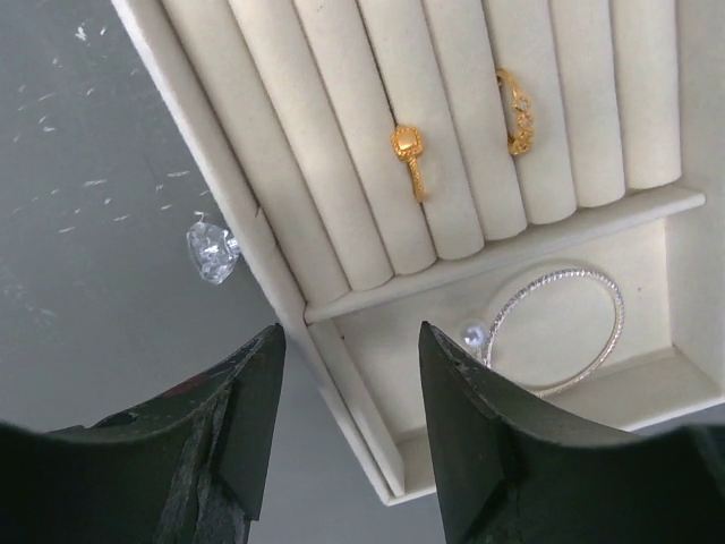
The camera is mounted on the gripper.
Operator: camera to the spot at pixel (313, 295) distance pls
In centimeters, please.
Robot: Its depth is about 13.9 cm.
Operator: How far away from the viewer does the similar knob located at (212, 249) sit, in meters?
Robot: Around 0.139 m.
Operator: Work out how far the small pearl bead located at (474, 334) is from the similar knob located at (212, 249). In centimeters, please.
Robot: Estimated: 9.5 cm.
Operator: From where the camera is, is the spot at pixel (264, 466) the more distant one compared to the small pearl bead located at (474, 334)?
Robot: no
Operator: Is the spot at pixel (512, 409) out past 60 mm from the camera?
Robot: yes
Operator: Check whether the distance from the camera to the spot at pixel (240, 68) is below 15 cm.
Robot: yes
